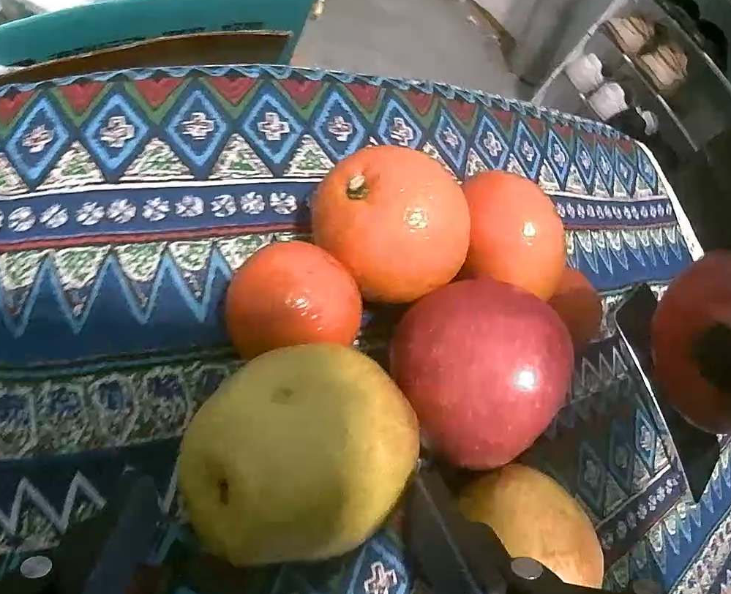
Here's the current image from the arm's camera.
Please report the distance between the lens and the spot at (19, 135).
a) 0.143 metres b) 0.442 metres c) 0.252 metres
a
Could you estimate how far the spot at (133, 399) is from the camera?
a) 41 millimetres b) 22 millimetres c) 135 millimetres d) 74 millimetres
c
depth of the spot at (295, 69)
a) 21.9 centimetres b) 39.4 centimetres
a
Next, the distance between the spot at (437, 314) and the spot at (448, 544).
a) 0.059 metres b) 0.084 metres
b
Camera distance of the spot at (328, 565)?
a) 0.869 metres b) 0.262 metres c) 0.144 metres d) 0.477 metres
c
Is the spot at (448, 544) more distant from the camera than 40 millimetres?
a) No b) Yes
b
